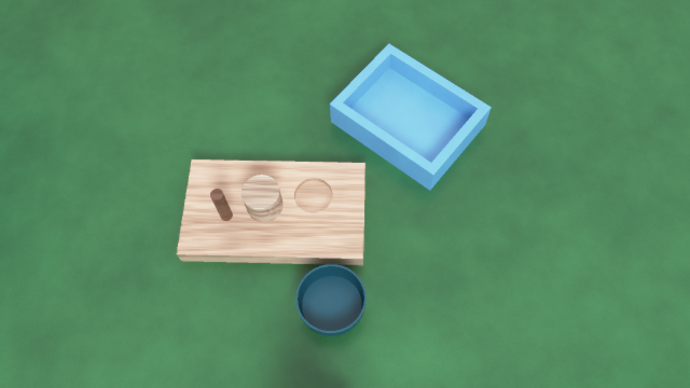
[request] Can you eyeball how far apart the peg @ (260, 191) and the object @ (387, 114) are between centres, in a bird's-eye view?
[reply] 130 mm.
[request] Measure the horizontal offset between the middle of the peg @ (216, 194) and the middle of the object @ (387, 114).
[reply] 157 mm.
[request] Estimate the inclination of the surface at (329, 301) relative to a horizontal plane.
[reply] 0°.
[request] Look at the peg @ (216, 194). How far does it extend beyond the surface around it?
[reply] 35 mm.
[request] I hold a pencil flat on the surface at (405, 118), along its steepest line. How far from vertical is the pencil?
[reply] 90°.
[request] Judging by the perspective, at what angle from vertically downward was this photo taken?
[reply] 26°.
